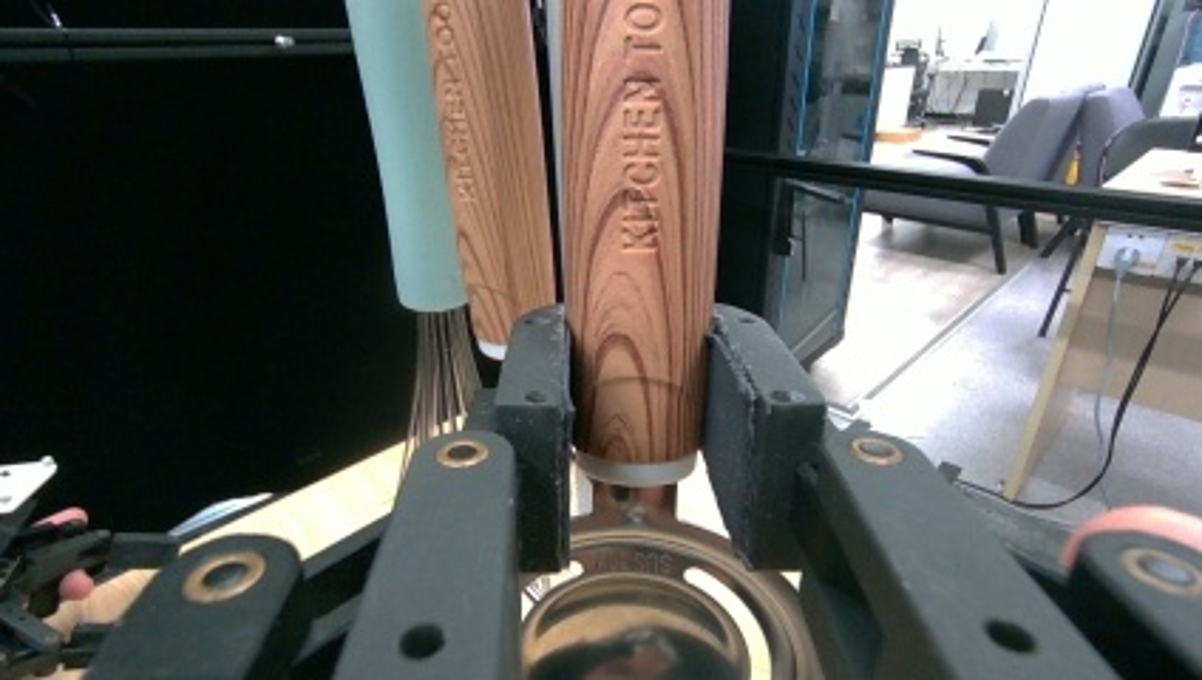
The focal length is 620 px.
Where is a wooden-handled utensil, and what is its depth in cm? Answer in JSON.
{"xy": [644, 225], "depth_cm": 8.5}
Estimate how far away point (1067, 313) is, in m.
1.291
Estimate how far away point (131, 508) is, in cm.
104.8
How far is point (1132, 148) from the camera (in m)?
1.808
